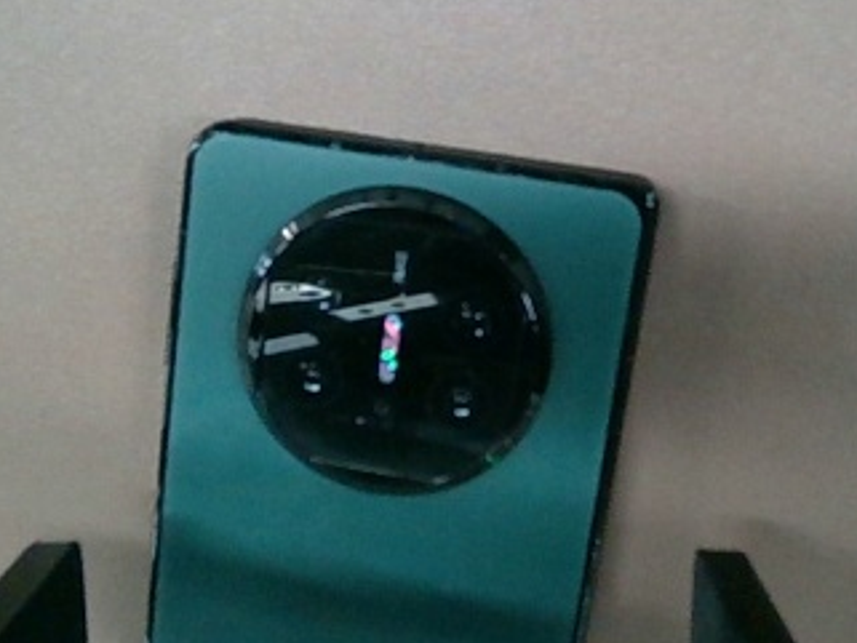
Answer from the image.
Input: How far off is the long dark-green phone at pixel <380, 486> from the fingertips in each gripper direction in mm?
Output: left 3 mm, up 15 mm and back 1 mm
